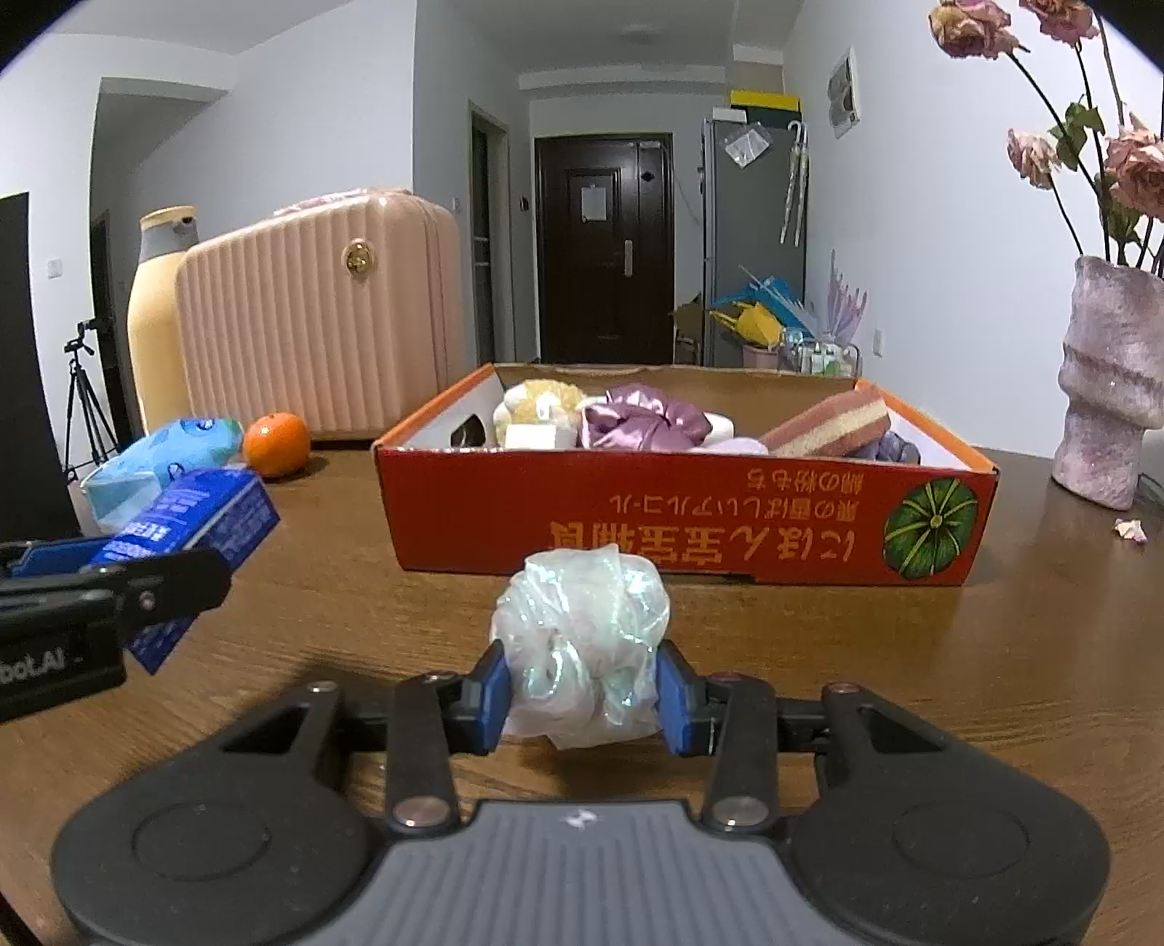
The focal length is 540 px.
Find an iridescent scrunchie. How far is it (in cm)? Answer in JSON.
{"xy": [582, 648], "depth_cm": 12.8}
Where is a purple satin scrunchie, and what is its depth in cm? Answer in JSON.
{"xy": [644, 420], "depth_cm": 31.7}
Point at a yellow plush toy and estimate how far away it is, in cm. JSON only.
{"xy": [538, 404], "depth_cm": 33.3}
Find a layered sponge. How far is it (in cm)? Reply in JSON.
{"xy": [828, 429], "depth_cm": 28.3}
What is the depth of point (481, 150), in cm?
316.7
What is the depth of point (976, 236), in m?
0.845
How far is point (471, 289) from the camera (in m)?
3.305
